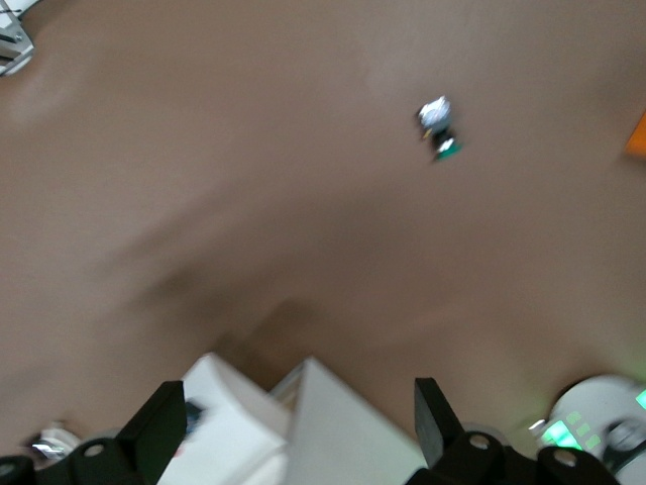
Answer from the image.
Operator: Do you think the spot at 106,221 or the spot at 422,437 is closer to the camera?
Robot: the spot at 422,437
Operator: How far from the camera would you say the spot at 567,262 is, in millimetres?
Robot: roughly 615 millimetres
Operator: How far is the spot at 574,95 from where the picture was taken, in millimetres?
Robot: roughly 543 millimetres
